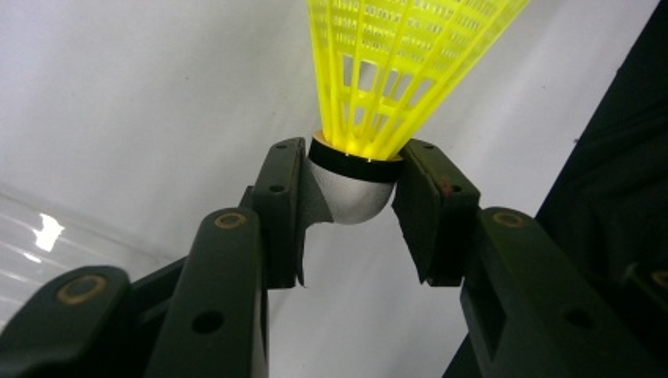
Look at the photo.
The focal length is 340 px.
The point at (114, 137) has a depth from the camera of 0.13 m.
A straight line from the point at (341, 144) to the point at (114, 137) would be 0.10 m long.
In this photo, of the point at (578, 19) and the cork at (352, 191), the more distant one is the point at (578, 19).
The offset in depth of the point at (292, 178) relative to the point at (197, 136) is -0.05 m.
